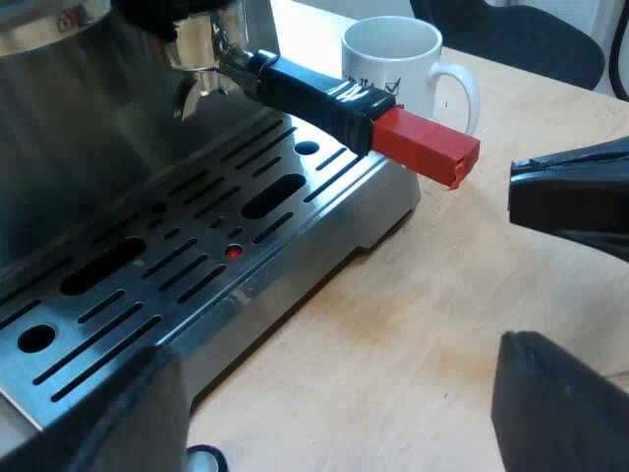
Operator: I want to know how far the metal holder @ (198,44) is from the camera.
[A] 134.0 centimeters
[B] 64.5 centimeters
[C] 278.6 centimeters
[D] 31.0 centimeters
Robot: D
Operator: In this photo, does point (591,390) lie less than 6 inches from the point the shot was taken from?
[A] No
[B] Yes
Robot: B
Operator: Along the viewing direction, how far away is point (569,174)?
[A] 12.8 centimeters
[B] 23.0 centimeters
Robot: B
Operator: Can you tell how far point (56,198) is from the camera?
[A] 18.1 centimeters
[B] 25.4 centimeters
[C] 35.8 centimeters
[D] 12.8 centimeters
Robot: C
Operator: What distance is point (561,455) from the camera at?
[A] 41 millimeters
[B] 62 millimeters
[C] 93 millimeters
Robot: C
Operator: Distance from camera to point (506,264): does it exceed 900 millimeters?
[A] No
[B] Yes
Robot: A
